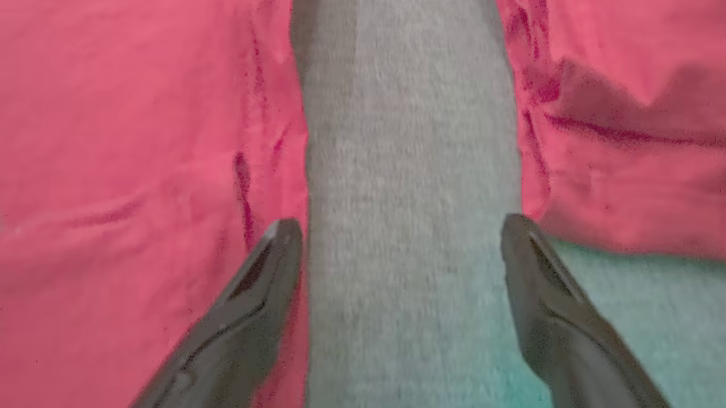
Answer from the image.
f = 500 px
> Depth estimate for the narrow grey strip @ [404, 71], please. No need to be exact. Use a full sentence.
The depth at the narrow grey strip @ [404, 71] is 149 mm.
> How far do you reckon pixel [567, 194] is from the narrow grey strip @ [404, 71]? No need to be exact. Use a full sentence.
The actual distance between pixel [567, 194] and the narrow grey strip @ [404, 71] is close to 63 mm.
> Would pixel [610, 249] be more than 90 mm from the camera in this shot?
Yes
> Give the depth of pixel [590, 162] relative to the camera. No need to be exact. Use a full sentence.
In this image, the depth of pixel [590, 162] is roughly 117 mm.
> Quick one: depth of pixel [426, 179]? No need to be exact. Use a full sentence.
Measured from the camera, pixel [426, 179] is 125 mm away.
> i need the depth for pixel [567, 194]
No need to be exact. Use a full sentence.
The camera's distance to pixel [567, 194] comes out to 112 mm.
